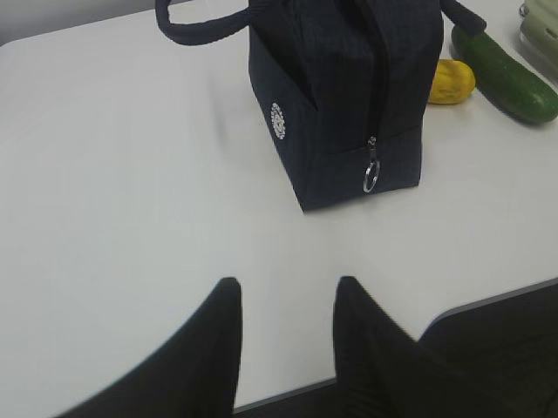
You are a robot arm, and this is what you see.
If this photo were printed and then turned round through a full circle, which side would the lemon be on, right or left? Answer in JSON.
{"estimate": "right"}

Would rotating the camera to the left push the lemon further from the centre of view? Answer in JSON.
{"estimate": "yes"}

